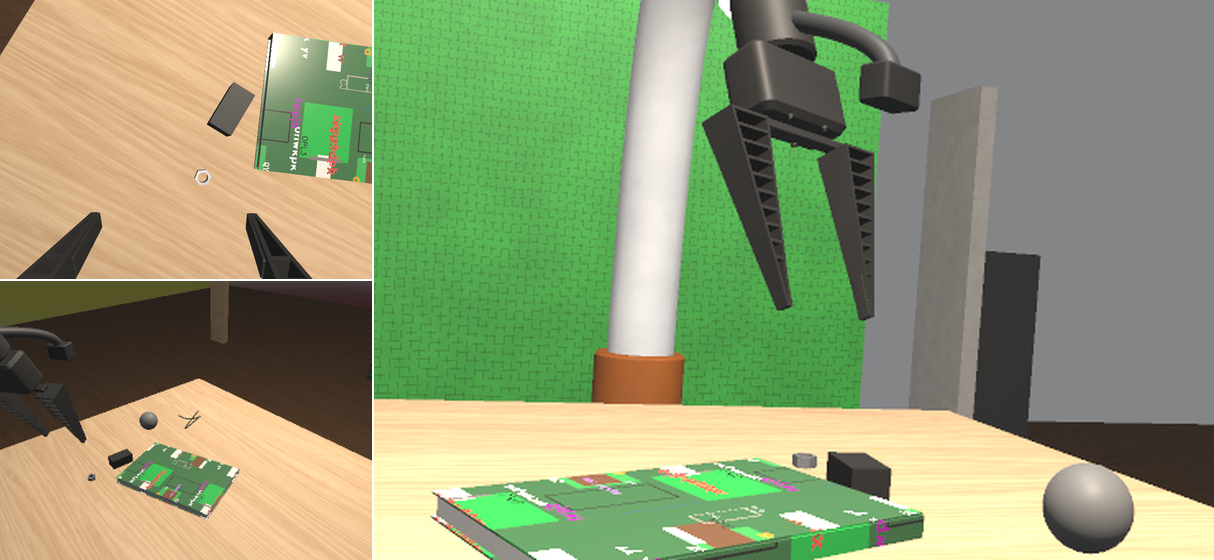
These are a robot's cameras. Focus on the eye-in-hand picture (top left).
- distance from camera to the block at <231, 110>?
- 200 mm
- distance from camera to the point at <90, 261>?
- 207 mm
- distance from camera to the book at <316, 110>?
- 210 mm
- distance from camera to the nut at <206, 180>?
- 208 mm
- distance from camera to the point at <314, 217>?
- 217 mm
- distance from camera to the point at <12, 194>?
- 206 mm
